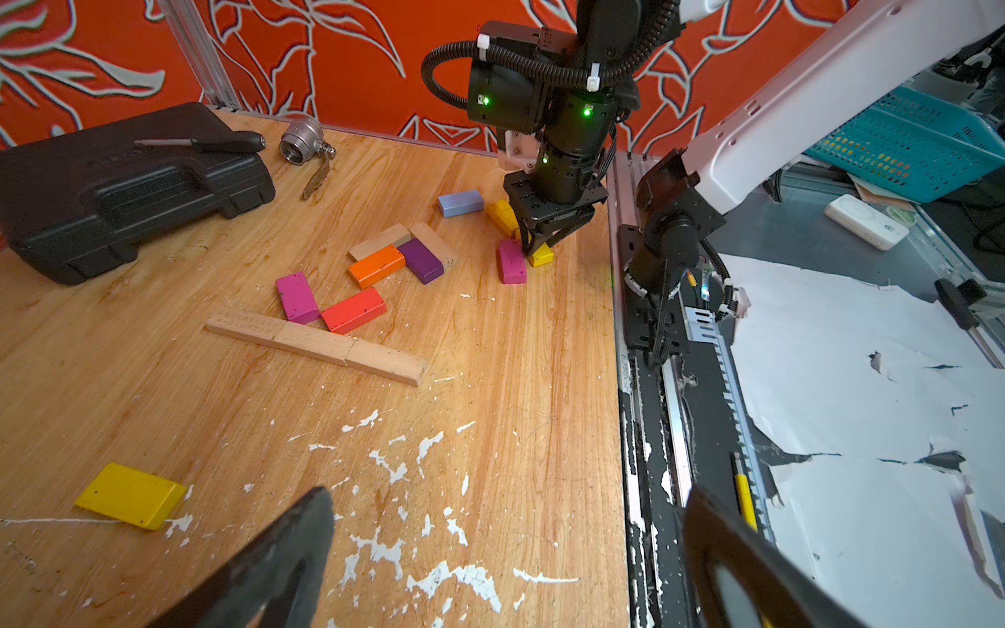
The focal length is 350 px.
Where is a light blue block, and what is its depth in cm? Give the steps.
Pixel: (458, 203)
Edges: (440, 207), (483, 200)
Size in the image = sqrt((483 - 440)**2 + (207 - 200)**2) = 44 px
Physical size ~ 6.2 cm
Depth = focal length * physical size / size in the image = 350 * 6.2 / 44 = 49.3 cm
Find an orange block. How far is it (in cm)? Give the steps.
Pixel: (375, 267)
Edges: (355, 278), (401, 253)
Size in the image = sqrt((401 - 355)**2 + (278 - 253)**2) = 52 px
Physical size ~ 6.0 cm
Depth = focal length * physical size / size in the image = 350 * 6.0 / 52 = 40.4 cm
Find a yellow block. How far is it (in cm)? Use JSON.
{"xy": [131, 495], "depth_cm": 26.6}
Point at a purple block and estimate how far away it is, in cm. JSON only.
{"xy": [294, 291], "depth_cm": 39.0}
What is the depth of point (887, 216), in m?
0.581
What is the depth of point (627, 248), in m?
0.496
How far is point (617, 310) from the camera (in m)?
0.438
